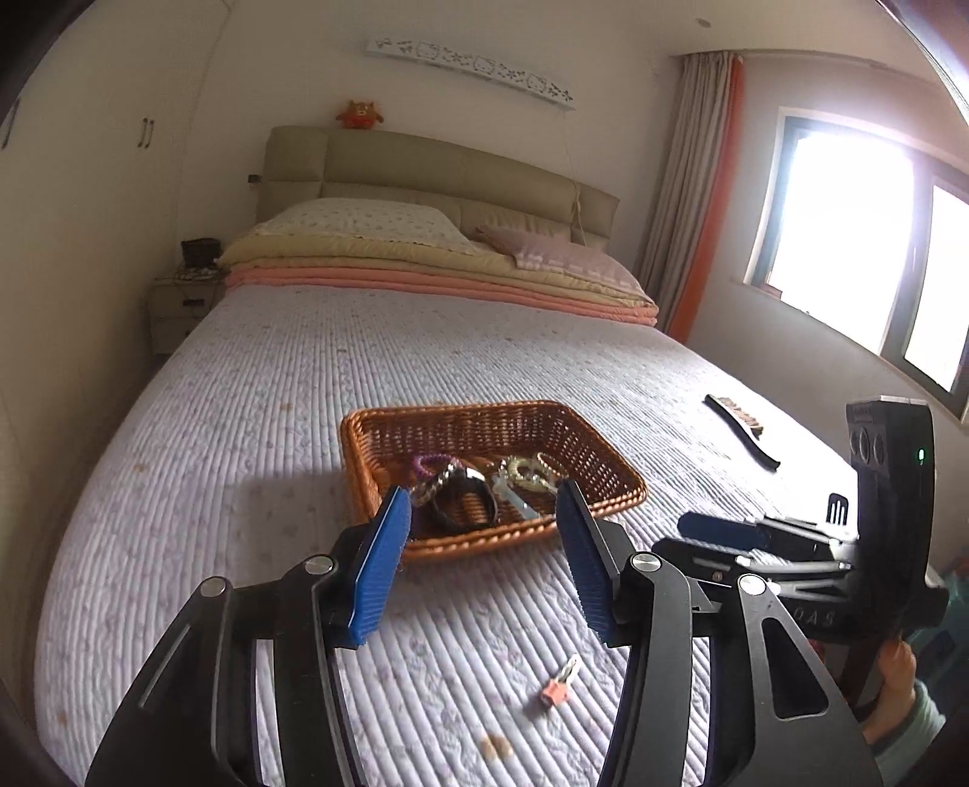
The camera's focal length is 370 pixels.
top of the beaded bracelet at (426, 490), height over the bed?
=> 0.067 meters
